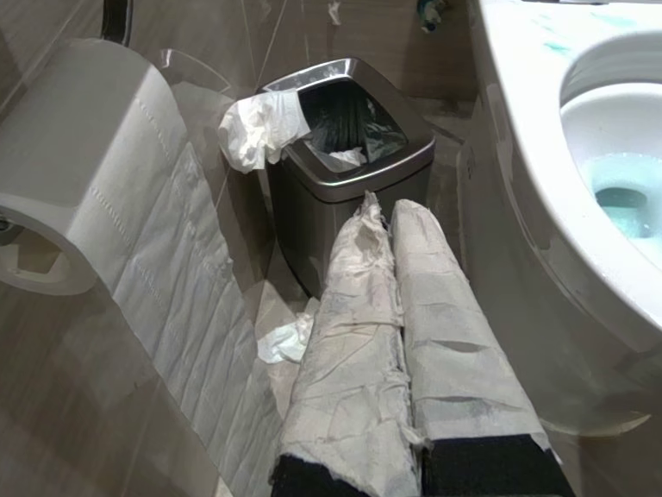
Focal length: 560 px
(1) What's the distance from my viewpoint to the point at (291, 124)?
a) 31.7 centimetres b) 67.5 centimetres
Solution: b
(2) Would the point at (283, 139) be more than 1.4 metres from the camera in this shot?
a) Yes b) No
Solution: b
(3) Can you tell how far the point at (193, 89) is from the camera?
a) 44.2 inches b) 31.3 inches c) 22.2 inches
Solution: c
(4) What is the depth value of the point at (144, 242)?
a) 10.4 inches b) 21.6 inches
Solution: a
